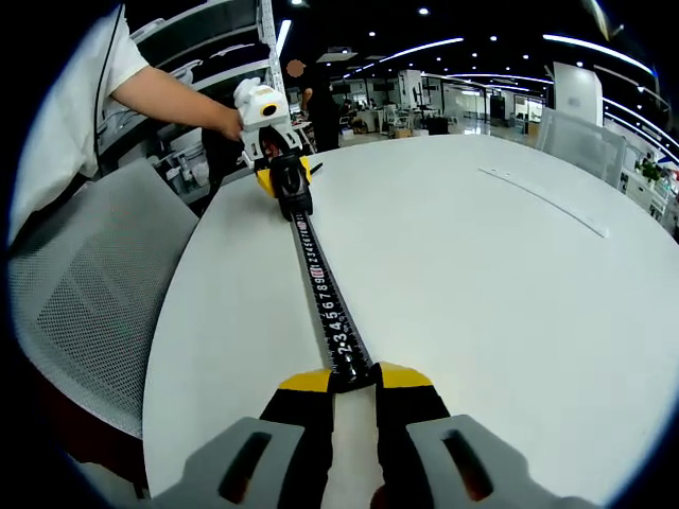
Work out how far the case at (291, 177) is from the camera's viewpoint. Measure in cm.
About 26.7 centimeters.
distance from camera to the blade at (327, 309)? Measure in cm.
About 15.5 centimeters.
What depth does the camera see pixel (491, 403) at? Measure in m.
About 0.091 meters.
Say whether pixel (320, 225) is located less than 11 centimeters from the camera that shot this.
No.
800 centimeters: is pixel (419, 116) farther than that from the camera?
No.
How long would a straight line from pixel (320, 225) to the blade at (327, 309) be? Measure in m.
About 0.145 meters.
